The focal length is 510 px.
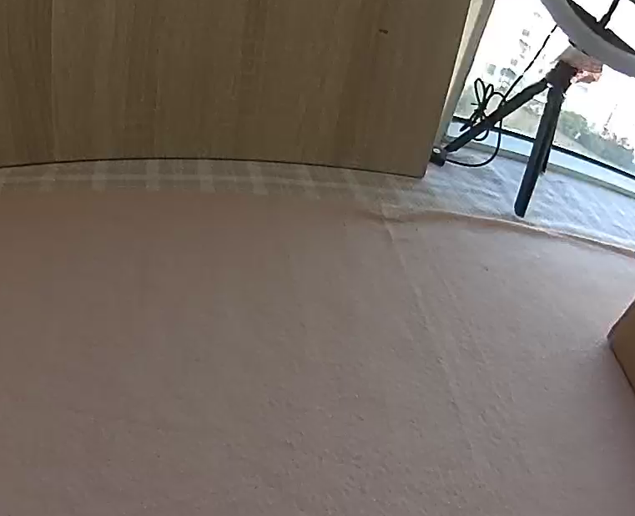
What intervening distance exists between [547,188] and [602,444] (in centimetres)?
42.4

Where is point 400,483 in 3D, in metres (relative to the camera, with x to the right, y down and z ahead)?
(0.050, 0.125, 0.269)

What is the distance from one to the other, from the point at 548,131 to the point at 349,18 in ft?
0.865

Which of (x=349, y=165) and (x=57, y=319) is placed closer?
(x=57, y=319)

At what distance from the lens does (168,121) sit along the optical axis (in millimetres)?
465

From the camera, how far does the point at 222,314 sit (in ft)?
1.106

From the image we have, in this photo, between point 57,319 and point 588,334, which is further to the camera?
point 588,334

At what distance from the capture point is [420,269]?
0.428 metres

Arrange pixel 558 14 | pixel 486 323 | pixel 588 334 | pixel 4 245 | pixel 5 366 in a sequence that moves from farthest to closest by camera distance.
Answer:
1. pixel 558 14
2. pixel 588 334
3. pixel 486 323
4. pixel 4 245
5. pixel 5 366

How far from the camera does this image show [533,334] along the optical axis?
1.331ft

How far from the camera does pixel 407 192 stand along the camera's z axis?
0.535 meters

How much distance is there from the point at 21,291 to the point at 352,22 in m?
0.371

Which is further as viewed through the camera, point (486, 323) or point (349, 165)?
point (349, 165)

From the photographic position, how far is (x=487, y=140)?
27.51 inches

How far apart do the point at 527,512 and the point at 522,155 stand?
0.559m

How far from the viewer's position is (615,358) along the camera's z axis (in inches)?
16.39

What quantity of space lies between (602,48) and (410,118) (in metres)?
0.249

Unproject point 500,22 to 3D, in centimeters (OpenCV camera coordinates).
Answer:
(23.6, -31.6, 58.9)

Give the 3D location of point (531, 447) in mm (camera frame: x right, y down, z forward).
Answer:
(150, 120, 312)

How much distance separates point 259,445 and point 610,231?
0.596 meters

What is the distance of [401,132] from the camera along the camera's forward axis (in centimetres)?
53.4

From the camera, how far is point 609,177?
30.62 inches

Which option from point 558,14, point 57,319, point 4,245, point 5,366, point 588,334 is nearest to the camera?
point 5,366
